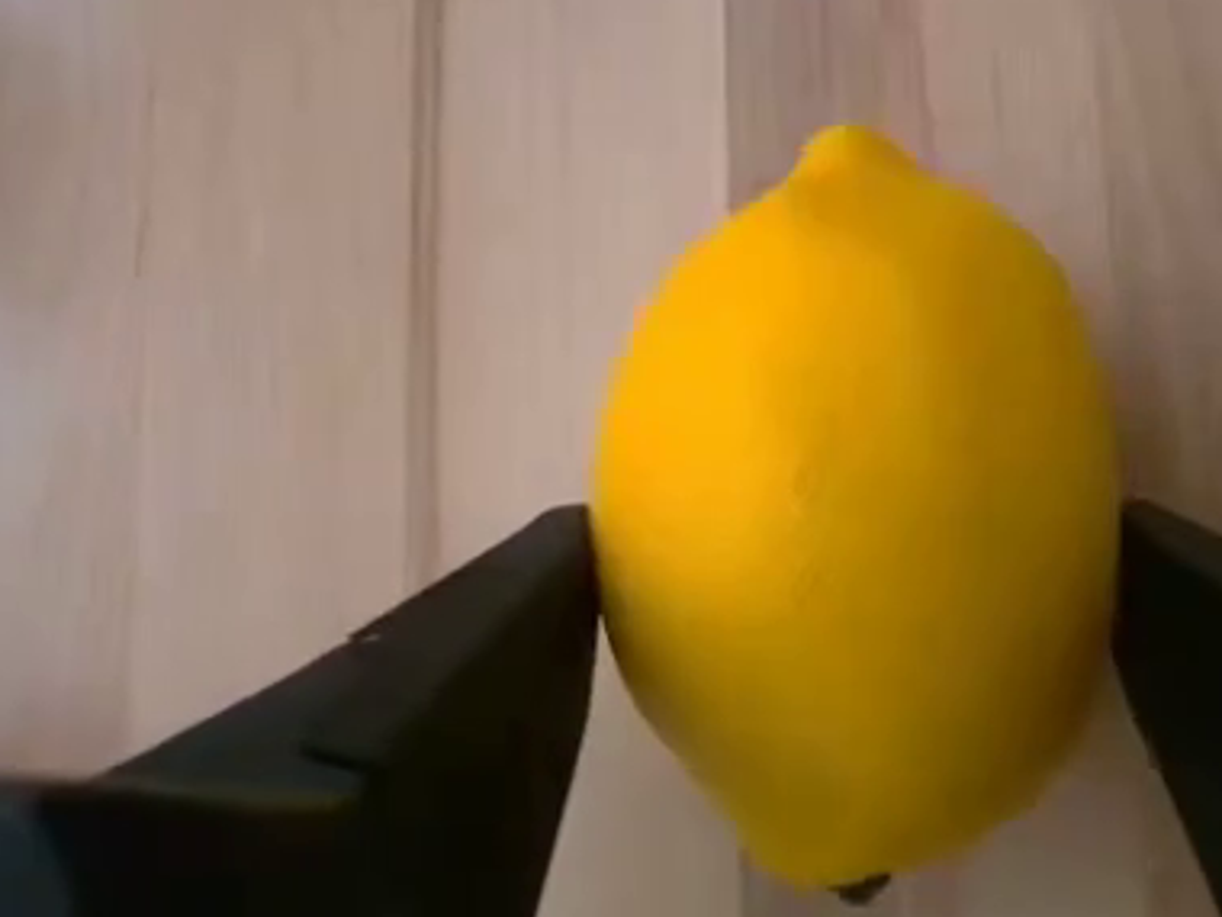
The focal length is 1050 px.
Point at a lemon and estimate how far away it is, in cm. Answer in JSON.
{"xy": [853, 461], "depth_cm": 8.1}
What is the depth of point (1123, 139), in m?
0.123
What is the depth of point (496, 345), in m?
0.142
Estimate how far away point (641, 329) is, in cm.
9.5
